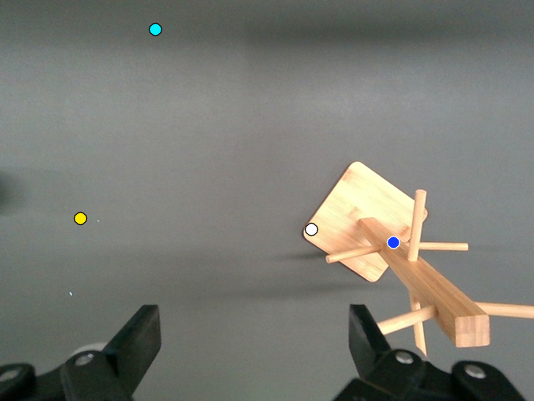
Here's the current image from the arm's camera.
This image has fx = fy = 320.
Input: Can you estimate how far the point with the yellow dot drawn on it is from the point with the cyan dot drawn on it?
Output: 0.361 m
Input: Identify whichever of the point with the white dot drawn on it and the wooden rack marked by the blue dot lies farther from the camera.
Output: the point with the white dot drawn on it
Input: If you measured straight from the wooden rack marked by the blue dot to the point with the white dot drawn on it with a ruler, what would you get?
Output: 0.176 m
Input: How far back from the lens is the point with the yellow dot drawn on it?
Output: 0.591 m
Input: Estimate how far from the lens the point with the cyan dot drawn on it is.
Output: 0.540 m
